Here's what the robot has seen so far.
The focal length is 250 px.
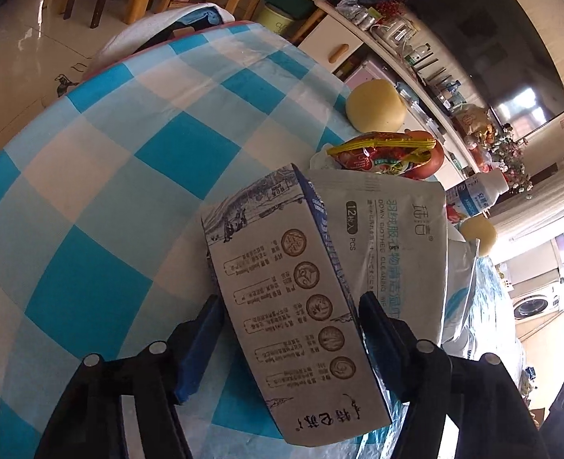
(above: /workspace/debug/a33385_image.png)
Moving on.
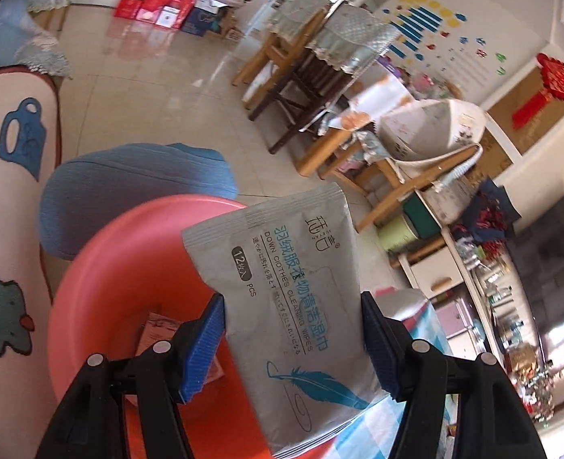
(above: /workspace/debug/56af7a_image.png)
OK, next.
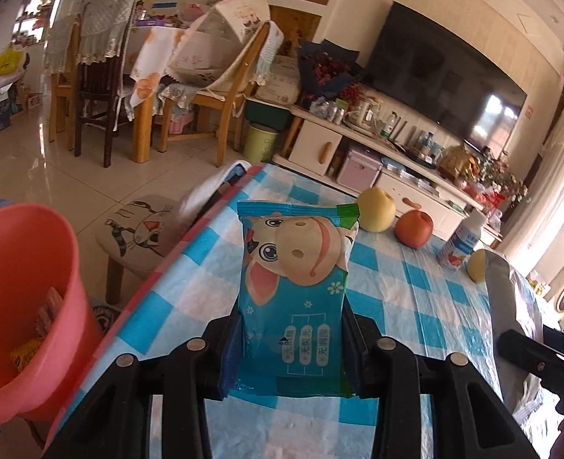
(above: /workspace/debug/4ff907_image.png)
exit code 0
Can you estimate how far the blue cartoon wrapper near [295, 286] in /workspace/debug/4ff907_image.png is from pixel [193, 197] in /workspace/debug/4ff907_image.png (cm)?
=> 27.2 centimetres
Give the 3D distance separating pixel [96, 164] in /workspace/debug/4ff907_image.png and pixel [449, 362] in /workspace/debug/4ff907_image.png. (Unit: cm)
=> 157.5 centimetres
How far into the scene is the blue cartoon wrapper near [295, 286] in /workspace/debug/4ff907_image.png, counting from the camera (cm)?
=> 10.5 centimetres
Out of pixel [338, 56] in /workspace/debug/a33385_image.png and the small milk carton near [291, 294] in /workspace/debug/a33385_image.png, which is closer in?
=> The small milk carton near [291, 294] in /workspace/debug/a33385_image.png
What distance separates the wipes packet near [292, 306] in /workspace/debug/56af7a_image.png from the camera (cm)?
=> 10.5 centimetres
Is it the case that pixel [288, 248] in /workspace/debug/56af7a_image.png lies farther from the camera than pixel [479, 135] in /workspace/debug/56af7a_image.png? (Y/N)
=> N
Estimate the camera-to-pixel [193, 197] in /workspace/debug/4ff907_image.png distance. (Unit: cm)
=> 33.2 centimetres
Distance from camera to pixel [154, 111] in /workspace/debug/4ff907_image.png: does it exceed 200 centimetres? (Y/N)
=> N
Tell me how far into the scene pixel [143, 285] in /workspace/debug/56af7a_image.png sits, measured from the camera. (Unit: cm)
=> 21.0 centimetres
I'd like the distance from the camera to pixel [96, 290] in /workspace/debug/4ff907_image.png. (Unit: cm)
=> 60.0 centimetres
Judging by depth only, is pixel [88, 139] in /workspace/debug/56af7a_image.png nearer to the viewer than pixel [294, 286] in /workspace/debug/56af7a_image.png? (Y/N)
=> N
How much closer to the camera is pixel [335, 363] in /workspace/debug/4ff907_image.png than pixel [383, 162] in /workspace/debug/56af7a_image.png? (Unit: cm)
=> 119.1 centimetres
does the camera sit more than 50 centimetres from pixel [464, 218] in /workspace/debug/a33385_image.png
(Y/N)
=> N
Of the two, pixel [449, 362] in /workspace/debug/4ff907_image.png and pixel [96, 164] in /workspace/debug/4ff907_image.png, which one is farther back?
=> Pixel [96, 164] in /workspace/debug/4ff907_image.png
